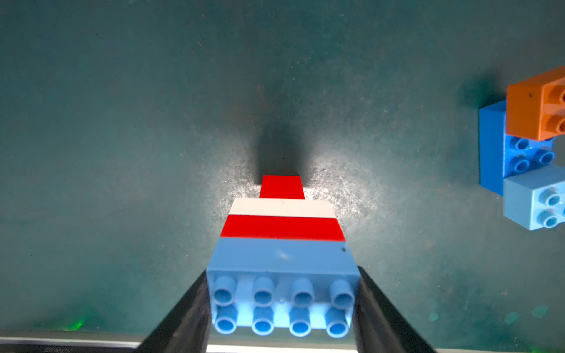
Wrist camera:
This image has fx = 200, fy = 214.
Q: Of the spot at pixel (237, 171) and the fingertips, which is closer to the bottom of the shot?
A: The fingertips are closer to the bottom edge than the spot at pixel (237, 171).
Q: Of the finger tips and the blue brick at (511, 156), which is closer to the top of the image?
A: The blue brick at (511, 156) is nearer the top of the image than the finger tips.
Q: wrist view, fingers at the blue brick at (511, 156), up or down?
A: Up.
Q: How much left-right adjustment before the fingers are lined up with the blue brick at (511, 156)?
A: From here, 16.0 centimeters to the right.
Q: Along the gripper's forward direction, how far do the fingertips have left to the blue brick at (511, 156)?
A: 6.4 centimeters forward.
